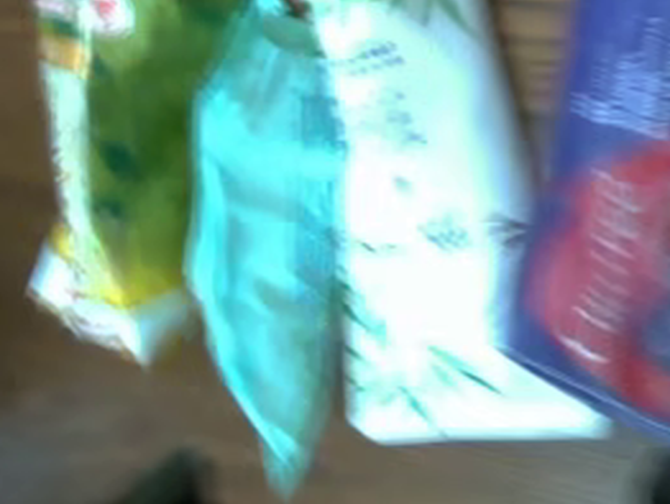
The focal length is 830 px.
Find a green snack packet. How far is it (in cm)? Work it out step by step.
Pixel: (264, 282)
Edge pixels: (193, 230), (334, 234)
Apparent size = √((334 - 193)² + (234 - 230)²) = 141 px
True size ≈ 3.8 cm
Distance = focal length · true size / apparent size = 830 · 3.8 / 141 = 22.4 cm
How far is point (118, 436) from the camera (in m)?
0.34
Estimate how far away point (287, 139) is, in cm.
21.8
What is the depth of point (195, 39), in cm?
24.0
